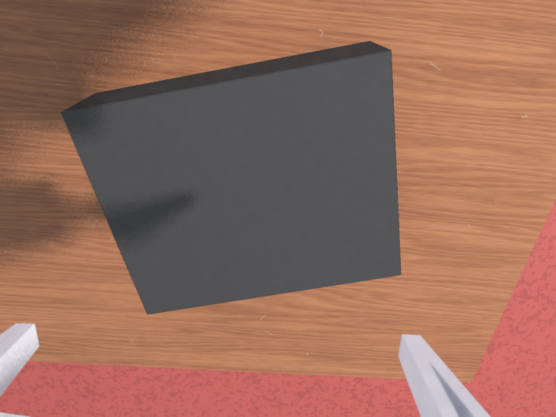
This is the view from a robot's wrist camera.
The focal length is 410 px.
Check whether the distance from the camera to the box at (249, 177) is below 20 inches. Return a boolean. true
What distance separates the surface at (11, 237) from the box at (249, 177)? Reply in plain English. I'd say 8.5 inches.
Can you tell how far the surface at (378, 361) is from the camera? Reply in plain English. 15.9 inches from the camera.
From the camera, how far is the surface at (50, 182)? Reply in plain English. Roughly 12.1 inches.
the camera and the surface at (104, 374) more than 10 inches apart? Return a boolean. true
Nearer to camera: the surface at (11, 237), or the surface at (513, 94)? Reply in plain English. Pretty sure it's the surface at (513, 94).
